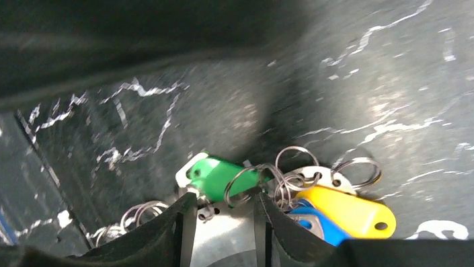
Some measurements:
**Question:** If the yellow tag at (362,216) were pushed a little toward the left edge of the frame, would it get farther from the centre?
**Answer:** No

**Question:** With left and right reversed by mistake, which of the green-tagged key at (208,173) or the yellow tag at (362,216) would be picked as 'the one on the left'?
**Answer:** The yellow tag

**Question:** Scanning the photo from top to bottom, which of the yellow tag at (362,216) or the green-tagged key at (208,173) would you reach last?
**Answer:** The yellow tag

